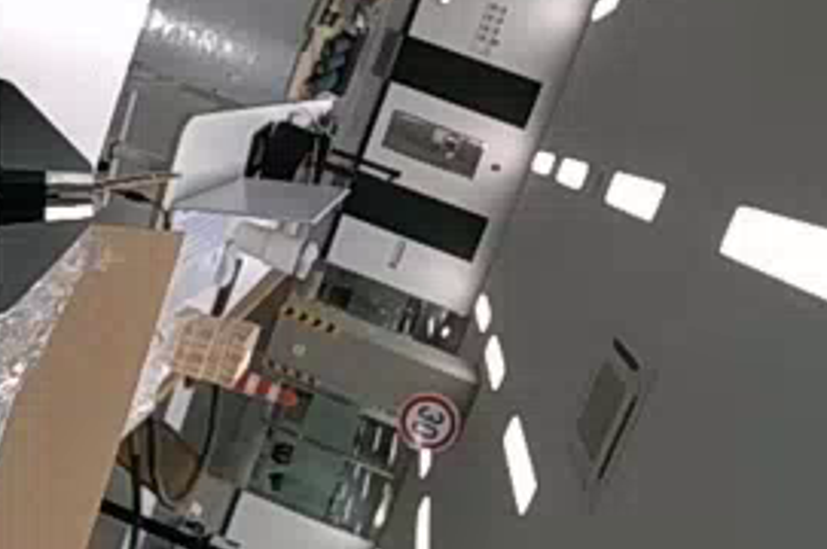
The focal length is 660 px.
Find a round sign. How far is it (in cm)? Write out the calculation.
Position in the image: (431, 416)
Opposite edges: (401, 422), (459, 422)
Apparent size = 459 - 401 = 58 px
Real size ≈ 43.4 cm
Depth = focal length * real size / apparent size = 660 * 43.4 / 58 = 493.9 cm
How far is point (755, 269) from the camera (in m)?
3.18
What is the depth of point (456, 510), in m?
6.98
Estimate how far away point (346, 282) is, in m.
11.28
